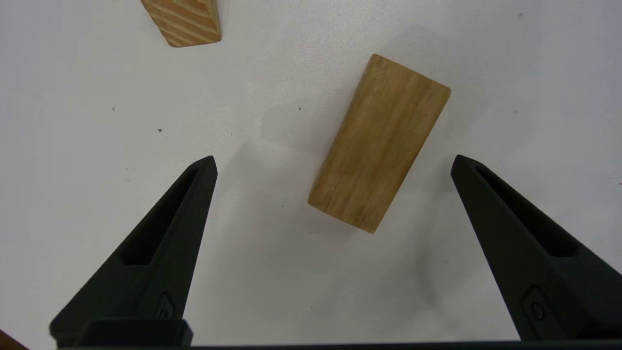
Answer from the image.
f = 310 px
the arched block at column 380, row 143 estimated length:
5.9 centimetres
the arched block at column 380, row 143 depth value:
11.2 centimetres
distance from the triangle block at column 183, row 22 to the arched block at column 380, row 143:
9.5 centimetres
